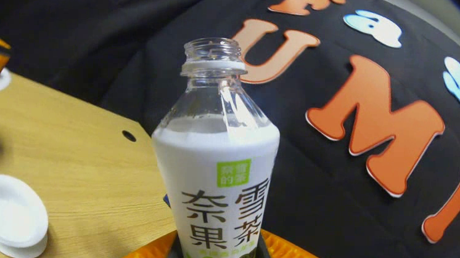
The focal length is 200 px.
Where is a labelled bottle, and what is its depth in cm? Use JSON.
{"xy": [214, 138], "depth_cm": 7.3}
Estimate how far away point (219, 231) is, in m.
0.089
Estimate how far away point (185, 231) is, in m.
0.096
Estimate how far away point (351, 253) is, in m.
0.362
